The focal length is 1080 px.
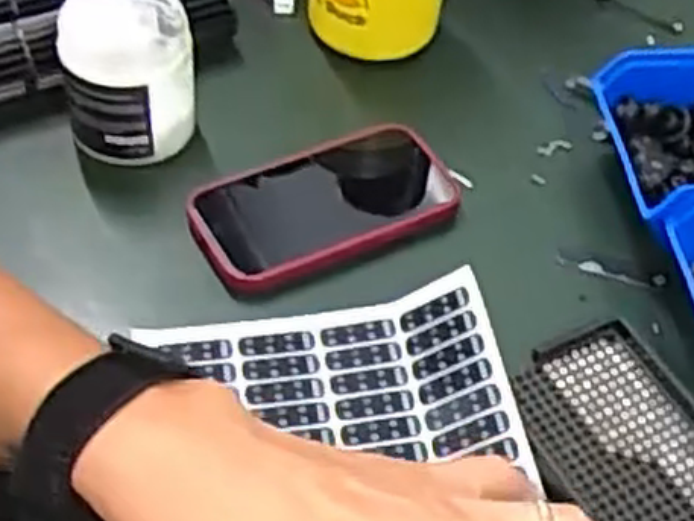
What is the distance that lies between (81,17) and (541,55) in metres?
0.318

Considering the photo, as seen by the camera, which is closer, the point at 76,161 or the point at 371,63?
the point at 76,161

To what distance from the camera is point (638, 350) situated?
0.571 meters

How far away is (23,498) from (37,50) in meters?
0.417

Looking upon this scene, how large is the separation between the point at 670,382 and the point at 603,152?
0.195 metres

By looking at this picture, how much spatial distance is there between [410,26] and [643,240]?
0.203m

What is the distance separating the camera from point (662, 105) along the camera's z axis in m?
0.674

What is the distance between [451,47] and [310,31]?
102 millimetres

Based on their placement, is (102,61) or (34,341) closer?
(34,341)

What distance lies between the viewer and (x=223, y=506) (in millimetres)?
303

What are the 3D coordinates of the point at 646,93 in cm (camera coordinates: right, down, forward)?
(18.6, -10.4, 67.9)

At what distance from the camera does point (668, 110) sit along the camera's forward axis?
2.210ft

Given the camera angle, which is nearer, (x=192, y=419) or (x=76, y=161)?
(x=192, y=419)

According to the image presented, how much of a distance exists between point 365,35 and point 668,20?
253 millimetres

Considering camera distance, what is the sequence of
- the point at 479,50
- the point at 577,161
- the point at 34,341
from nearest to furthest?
the point at 34,341 → the point at 577,161 → the point at 479,50

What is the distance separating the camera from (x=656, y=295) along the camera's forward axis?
0.620 metres

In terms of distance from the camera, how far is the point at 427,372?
0.562 m

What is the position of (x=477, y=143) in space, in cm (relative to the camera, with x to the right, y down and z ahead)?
(8.5, -7.6, 71.2)

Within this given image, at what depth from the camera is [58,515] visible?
321 millimetres

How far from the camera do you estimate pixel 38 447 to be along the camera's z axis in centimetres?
32.0

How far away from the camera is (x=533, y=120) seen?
72.4 cm

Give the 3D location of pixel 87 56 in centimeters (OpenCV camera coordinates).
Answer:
(-14.8, -11.6, 61.9)

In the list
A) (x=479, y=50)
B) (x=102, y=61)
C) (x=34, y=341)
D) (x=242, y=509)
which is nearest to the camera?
(x=242, y=509)
